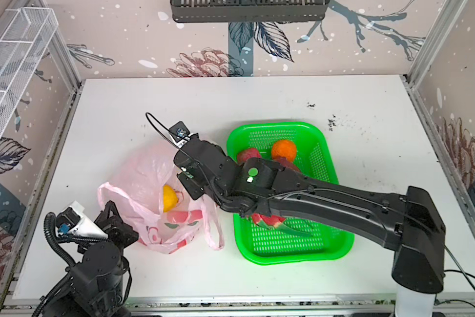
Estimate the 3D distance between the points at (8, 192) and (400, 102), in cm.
122.3
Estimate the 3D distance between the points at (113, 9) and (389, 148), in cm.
93.6
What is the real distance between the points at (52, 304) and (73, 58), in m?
0.860
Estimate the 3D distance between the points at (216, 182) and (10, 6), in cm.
77.2
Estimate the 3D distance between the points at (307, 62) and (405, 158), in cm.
44.1
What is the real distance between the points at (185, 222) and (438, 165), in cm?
74.5
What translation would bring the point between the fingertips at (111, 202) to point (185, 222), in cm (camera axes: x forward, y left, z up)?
6.6, -15.2, -6.4
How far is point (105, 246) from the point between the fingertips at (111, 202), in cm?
19.2
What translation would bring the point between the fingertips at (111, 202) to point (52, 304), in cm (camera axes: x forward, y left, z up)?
-19.4, 2.9, -11.0
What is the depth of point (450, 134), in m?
1.088
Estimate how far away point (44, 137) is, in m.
1.143
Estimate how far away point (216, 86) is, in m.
1.281
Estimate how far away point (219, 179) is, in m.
0.563
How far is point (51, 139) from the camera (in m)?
1.153
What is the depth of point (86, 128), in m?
1.118
